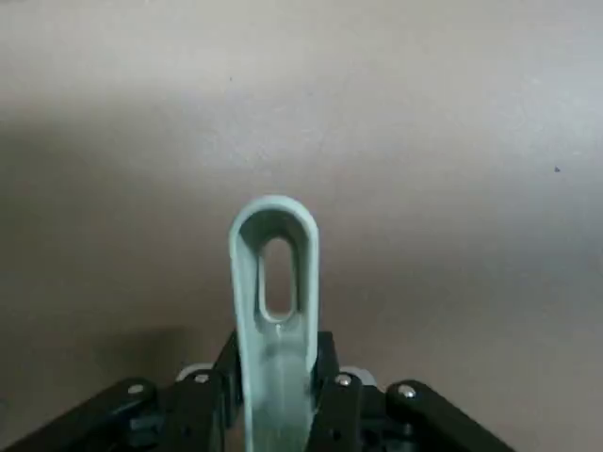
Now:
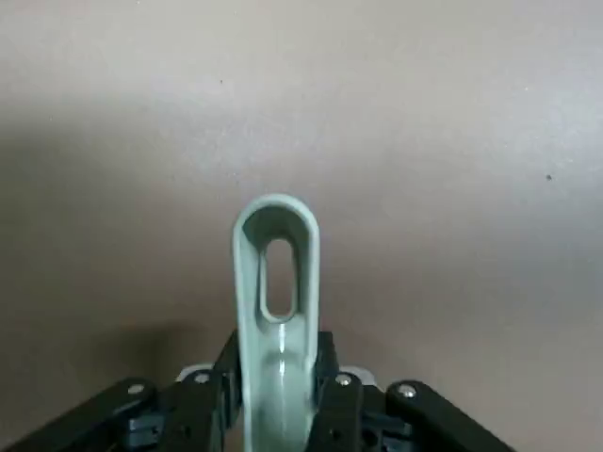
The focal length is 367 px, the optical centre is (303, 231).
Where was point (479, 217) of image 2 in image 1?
[484, 212]
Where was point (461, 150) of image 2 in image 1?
[467, 144]
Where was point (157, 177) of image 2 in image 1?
[167, 174]
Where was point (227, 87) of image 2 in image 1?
[234, 83]
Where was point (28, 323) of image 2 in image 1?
[48, 318]
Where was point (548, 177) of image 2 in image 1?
[557, 170]
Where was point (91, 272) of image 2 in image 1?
[106, 268]
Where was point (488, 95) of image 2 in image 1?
[495, 88]
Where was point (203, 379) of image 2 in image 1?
on the gripper
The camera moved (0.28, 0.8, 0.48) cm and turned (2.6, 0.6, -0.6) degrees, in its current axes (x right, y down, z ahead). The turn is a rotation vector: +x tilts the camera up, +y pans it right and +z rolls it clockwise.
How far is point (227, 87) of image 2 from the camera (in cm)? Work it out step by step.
In image 1: (234, 83)
Lens distortion: small
Corrected for the turn = (234, 83) rotated by (-2.6, -0.6, 0.6) degrees = (233, 101)
Disparity in y = 101 − 87 = 14 px
Pixels from centre = 101 − 231 = -130 px
Depth = (focal length × move down − pixels from centre × move ahead) / disparity = (367 × 0.8 − (-130) × 0.48) / 14 = (293.6 − (-62.4)) / 14 = 356 / 14 = 25.4 cm
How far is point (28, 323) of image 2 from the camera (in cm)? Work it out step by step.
In image 1: (48, 318)
Lens distortion: small
Corrected for the turn = (48, 318) rotated by (-2.6, -0.6, 0.6) degrees = (38, 334)
Disparity in y = 334 − 323 = 11 px
Pixels from centre = 334 − 231 = 103 px
Depth = (focal length × move down − pixels from centre × move ahead) / disparity = (367 × 0.8 − 103 × 0.48) / 11 = (293.6 − 49.44) / 11 = 244.16 / 11 = 22.2 cm
